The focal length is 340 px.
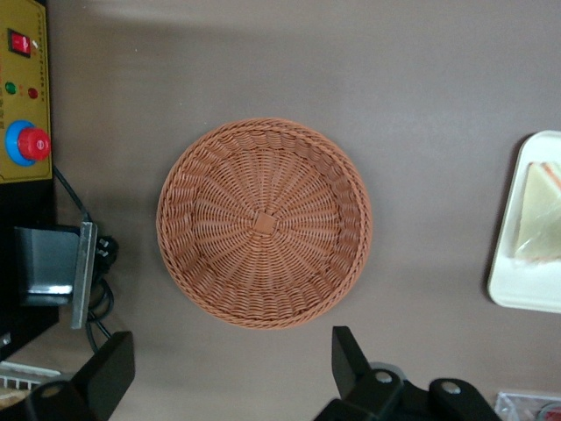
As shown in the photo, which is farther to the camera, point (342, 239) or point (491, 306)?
point (491, 306)

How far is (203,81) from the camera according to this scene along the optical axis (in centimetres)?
48.4

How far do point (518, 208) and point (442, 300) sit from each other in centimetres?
17.8

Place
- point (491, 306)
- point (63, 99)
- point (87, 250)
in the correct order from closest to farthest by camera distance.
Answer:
point (87, 250)
point (63, 99)
point (491, 306)

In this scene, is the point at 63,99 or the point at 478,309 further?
the point at 478,309

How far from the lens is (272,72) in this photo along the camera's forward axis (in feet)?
1.576

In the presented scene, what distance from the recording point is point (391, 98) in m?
0.483

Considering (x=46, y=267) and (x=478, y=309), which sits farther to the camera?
(x=478, y=309)

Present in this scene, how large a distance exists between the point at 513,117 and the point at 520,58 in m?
0.079

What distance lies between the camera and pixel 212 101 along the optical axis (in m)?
0.488

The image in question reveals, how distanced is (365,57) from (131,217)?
41.8 cm

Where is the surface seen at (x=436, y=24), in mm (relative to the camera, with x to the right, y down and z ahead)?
(211, -262, 466)

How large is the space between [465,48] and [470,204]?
0.725 ft

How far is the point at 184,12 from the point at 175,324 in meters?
0.468

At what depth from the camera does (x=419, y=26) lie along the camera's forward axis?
18.38 inches

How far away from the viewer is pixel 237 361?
558 millimetres

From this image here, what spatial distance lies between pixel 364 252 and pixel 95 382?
0.393m

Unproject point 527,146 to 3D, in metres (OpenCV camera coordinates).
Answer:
(0.350, -0.099, 0.484)

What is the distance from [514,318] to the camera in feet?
1.755

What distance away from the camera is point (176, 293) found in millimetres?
540

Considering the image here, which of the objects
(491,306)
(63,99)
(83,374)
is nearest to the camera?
(83,374)

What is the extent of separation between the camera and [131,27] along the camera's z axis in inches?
18.70

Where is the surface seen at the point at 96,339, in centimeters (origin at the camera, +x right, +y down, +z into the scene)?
(-30.6, 20.5, 55.6)
